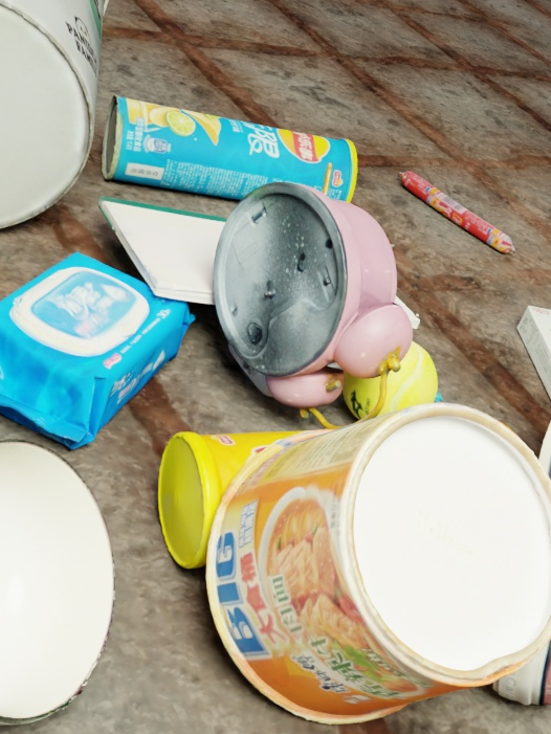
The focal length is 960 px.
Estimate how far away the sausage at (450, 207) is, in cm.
97.6
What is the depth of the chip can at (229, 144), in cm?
83.7
